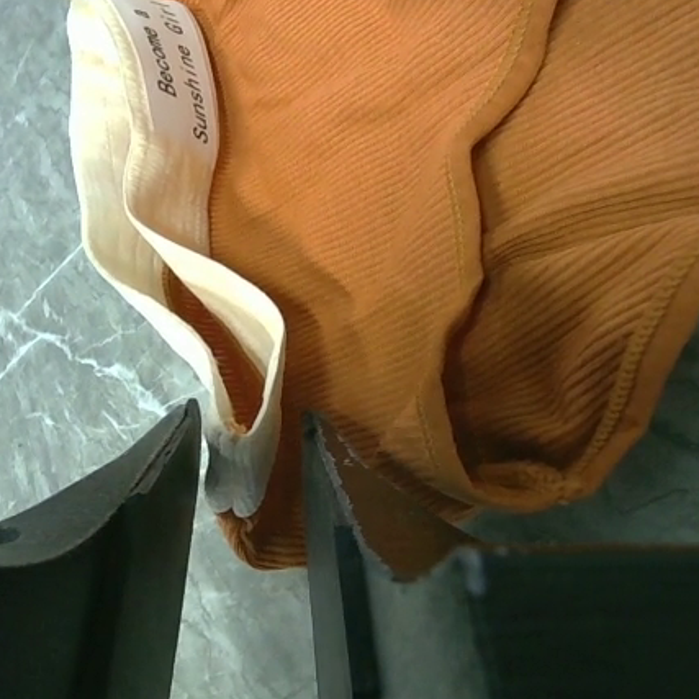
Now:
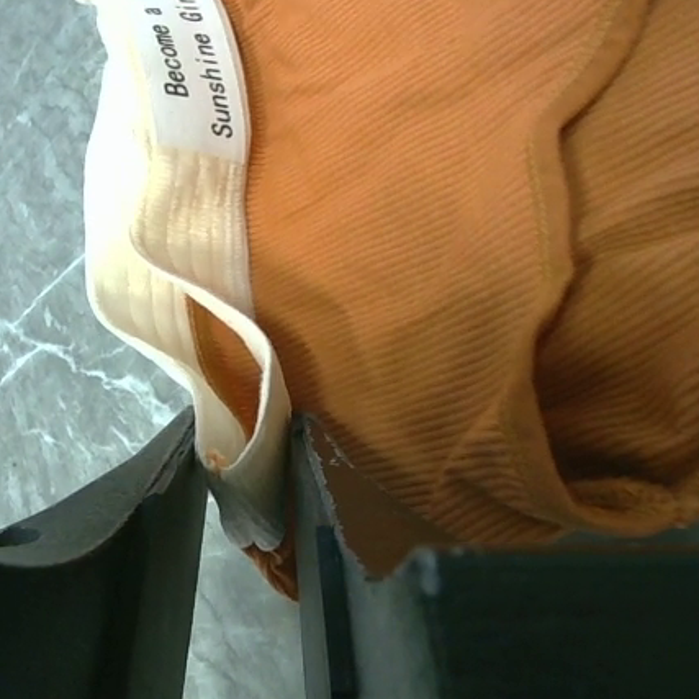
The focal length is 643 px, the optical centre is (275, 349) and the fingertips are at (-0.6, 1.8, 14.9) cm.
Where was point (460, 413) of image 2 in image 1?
[391, 404]
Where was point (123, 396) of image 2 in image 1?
[112, 383]
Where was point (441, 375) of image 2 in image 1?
[380, 369]
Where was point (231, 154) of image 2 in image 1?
[206, 159]
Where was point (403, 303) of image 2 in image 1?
[352, 304]
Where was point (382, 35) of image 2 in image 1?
[330, 53]
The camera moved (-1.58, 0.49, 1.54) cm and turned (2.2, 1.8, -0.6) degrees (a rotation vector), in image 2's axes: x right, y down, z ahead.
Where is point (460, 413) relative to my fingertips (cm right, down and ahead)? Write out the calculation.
In image 1: (391, 404)
Lens distortion: small
Without the rotation = (391, 404) rotated by (-2.2, -1.8, 0.6) degrees = (370, 430)
Parallax in x = 370 - 460 = -90 px
Pixels from centre = 370 - 275 = 95 px
Depth = (focal length * move right - pixels from centre * move ahead) / parallax = (643 * (-1.58) - 95 * 1.54) / (-90) = (-1015.94 - 146.3) / (-90) = -1162.24 / (-90) = 12.9 cm
Right of the camera = (x - centre x) * depth / focal length = (460 - 275) * 12.9 / 643 = 3.7 cm
Down from the camera = (y - centre y) * depth / focal length = (413 - 349) * 12.9 / 643 = 1.3 cm
From the fingertips = (right, down, depth) - fingertips = (3.7, 1.3, 12.9) - (-0.6, 1.8, 14.9) = (4.3, -0.5, -2.0) cm
If I closed now, would that point be between the fingertips? maybe
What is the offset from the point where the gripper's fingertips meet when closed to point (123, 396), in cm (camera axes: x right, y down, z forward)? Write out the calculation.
In image 1: (112, 383)
Lens distortion: small
Without the rotation = (112, 383) rotated by (-2.2, -1.8, 0.6) degrees = (89, 406)
Parallax in x = 89 - 123 = -34 px
Pixels from centre = 89 - 275 = -186 px
Depth = (focal length * move right - pixels from centre * move ahead) / parallax = (643 * (-1.58) - (-186) * 1.54) / (-34) = (-1015.94 - (-286.44)) / (-34) = -729.5 / (-34) = 21.5 cm
Right of the camera = (x - centre x) * depth / focal length = (123 - 275) * 21.5 / 643 = -5.1 cm
Down from the camera = (y - centre y) * depth / focal length = (396 - 349) * 21.5 / 643 = 1.6 cm
From the fingertips = (right, down, depth) - fingertips = (-5.1, 1.6, 21.5) - (-0.6, 1.8, 14.9) = (-4.5, -0.2, 6.6) cm
If I closed now, would that point be between the fingertips? no
